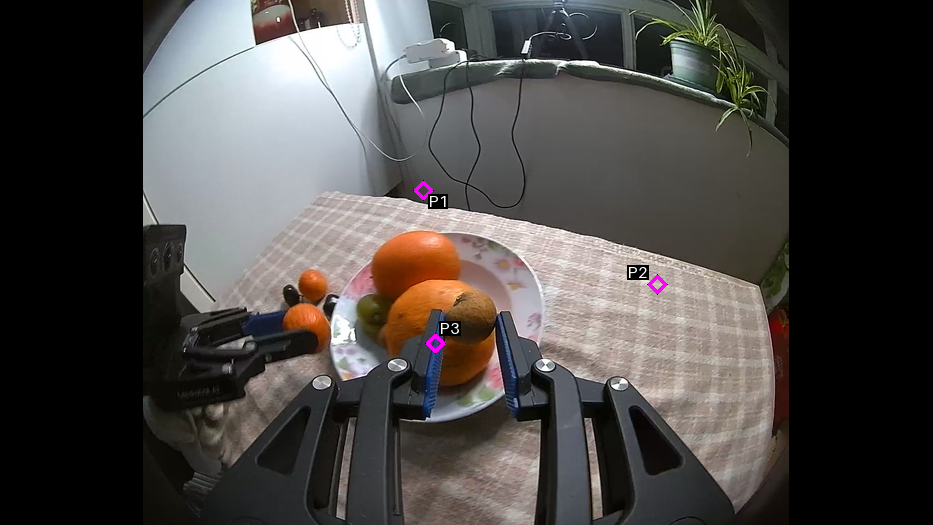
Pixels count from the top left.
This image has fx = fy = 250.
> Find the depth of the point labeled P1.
about 28.0 inches
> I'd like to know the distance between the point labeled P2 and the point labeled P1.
about 25.4 inches
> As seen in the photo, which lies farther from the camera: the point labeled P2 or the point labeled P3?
the point labeled P2
